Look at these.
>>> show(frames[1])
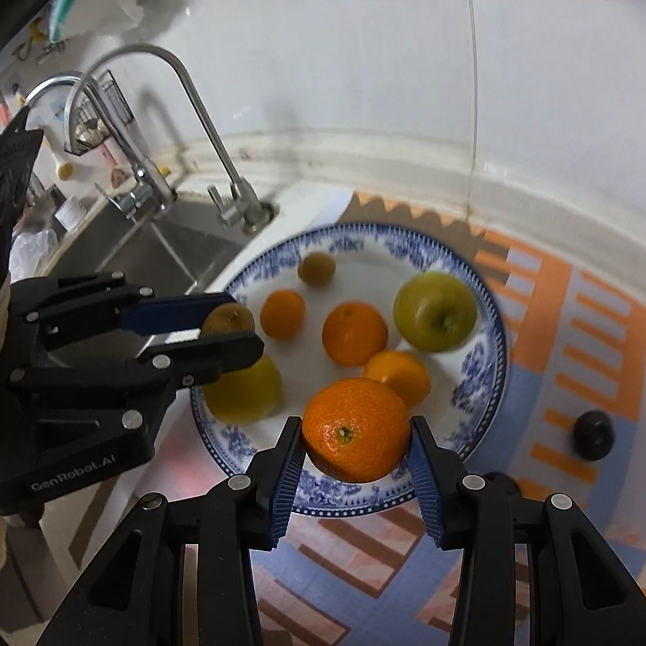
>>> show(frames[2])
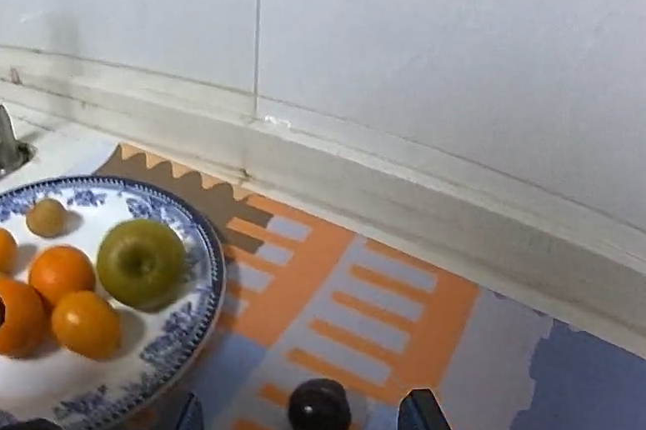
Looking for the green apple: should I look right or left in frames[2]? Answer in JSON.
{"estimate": "left"}
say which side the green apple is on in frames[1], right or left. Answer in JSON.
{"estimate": "right"}
